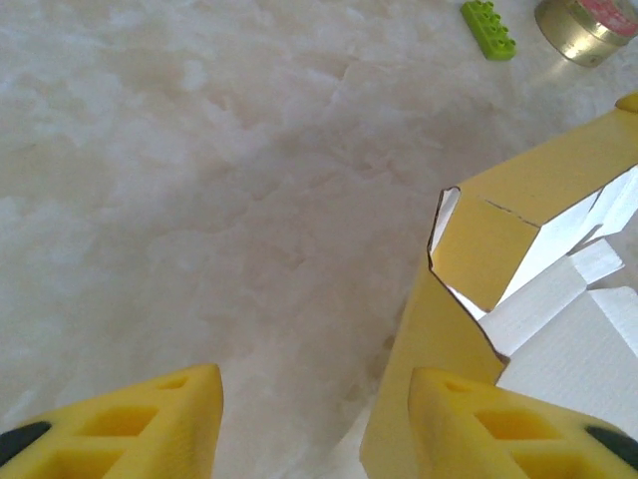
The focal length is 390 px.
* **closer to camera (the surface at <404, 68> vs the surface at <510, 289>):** The surface at <510, 289>.
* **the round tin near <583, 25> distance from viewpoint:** 39.0 centimetres.
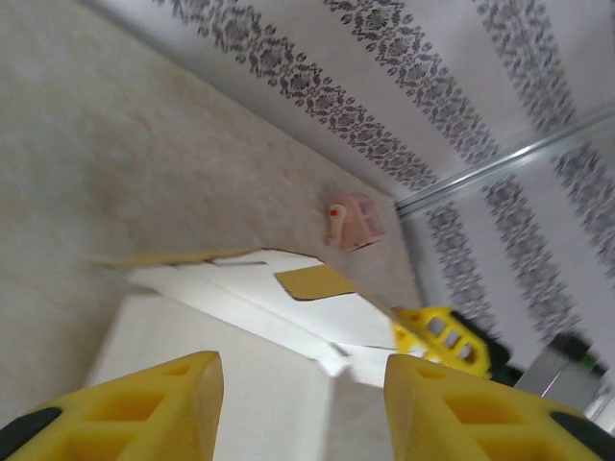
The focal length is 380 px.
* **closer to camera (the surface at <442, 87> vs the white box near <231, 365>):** The white box near <231, 365>.
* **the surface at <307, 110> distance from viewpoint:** 60.3 centimetres.
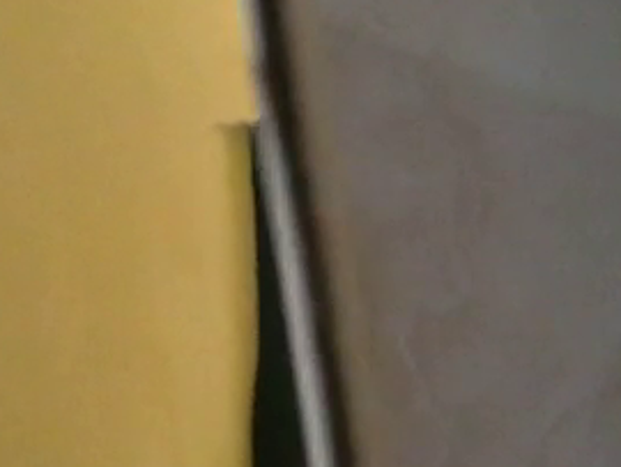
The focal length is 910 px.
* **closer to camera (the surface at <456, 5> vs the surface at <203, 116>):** The surface at <203, 116>.
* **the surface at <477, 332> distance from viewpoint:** 19.1 centimetres.
